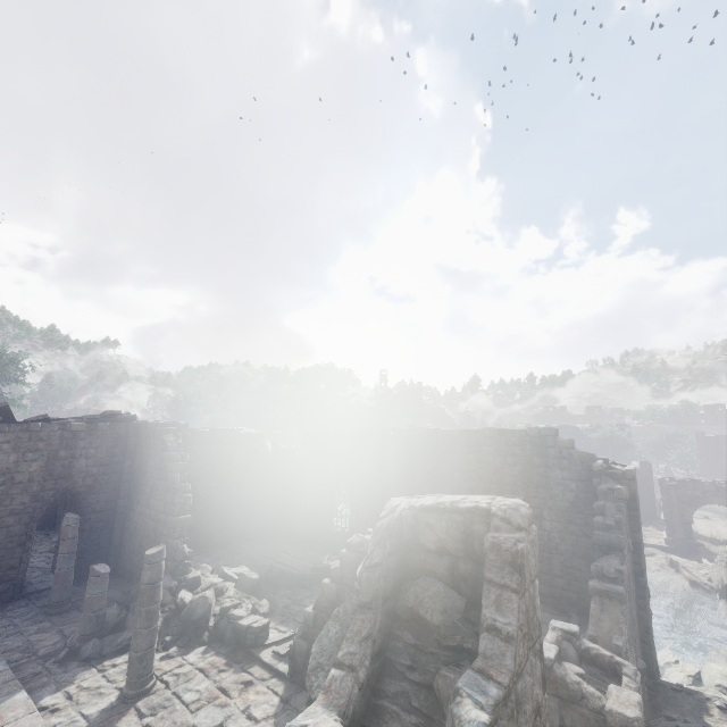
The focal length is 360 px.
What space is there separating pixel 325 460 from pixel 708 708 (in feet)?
59.7

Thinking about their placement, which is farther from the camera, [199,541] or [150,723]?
[199,541]

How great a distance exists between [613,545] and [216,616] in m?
13.0

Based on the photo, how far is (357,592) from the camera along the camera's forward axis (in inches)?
123

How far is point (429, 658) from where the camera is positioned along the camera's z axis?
102 inches

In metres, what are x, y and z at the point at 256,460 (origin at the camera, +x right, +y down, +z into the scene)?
(-7.05, 6.38, 23.88)

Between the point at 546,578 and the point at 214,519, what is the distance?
1749 cm

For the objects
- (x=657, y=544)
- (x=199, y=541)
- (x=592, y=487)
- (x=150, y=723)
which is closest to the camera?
(x=150, y=723)

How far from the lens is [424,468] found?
1877 centimetres

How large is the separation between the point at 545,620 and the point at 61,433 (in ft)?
69.8

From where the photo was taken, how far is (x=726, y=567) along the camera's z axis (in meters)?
23.1

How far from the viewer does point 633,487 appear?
1330 centimetres

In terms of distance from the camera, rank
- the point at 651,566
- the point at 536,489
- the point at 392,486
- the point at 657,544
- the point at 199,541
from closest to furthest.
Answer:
the point at 536,489, the point at 392,486, the point at 199,541, the point at 651,566, the point at 657,544

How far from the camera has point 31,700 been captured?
839 centimetres

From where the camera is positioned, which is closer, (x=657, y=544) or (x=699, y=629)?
(x=699, y=629)

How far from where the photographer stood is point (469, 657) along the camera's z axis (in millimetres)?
2455

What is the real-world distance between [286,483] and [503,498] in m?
23.9

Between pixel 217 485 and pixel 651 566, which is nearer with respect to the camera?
pixel 217 485

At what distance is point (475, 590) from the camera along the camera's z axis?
8.91 ft

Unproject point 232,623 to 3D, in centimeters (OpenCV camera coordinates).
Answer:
(-418, 828, 1159)

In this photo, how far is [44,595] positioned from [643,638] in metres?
22.5

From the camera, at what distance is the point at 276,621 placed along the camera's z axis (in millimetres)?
12766

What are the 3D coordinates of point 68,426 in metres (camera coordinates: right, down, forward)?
(-13.36, 2.86, 16.47)
